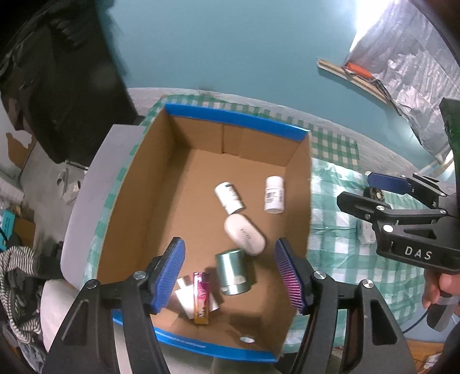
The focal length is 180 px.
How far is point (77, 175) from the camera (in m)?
1.037
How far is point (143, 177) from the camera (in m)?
0.230
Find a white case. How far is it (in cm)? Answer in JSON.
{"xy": [244, 234], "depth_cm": 25.1}
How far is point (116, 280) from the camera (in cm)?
18.2
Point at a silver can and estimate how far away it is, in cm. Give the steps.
Pixel: (233, 272)
Opposite edges: (217, 275), (246, 269)
Apparent span = sqrt((246 - 217)^2 + (275 - 269)^2) = 30 px
Physical span ≈ 4.0 cm
Depth = focal length * physical span / apparent span = 180 * 4.0 / 30 = 24.0 cm
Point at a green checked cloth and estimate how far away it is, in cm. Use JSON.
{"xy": [339, 259], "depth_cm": 26.6}
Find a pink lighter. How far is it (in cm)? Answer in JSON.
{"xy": [200, 298], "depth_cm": 20.7}
